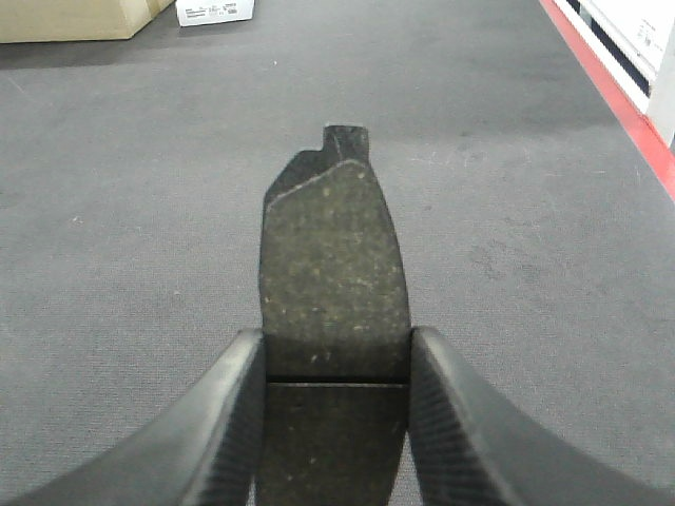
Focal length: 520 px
Is pixel <623, 274> nearer to the camera than pixel <232, 483>, or the other way round? -> Pixel <232, 483>.
how far away is pixel <113, 23> from the camera in this shot -> Approx. 973 millimetres.
Tell me the depth offset from pixel <252, 355> to pixel <78, 146>. -> Approx. 589 millimetres.
Compute the norm of the vector from pixel <425, 295> to pixel <623, 274>. -> Approx. 162 millimetres.
